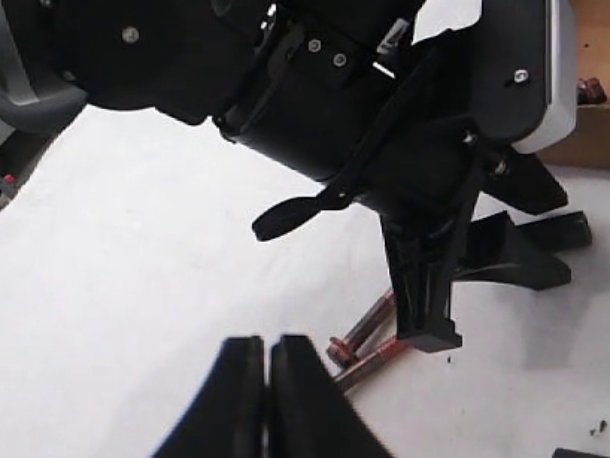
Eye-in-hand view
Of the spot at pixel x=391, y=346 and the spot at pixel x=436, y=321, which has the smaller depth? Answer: The spot at pixel x=436, y=321.
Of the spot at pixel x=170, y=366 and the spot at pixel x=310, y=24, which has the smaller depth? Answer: The spot at pixel x=310, y=24.
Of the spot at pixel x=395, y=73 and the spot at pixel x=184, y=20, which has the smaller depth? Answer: The spot at pixel x=184, y=20.
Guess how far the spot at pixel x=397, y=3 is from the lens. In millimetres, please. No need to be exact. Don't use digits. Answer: Two hundred fifty-six millimetres.
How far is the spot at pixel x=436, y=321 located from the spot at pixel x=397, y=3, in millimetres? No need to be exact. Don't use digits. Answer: One hundred twenty-four millimetres.
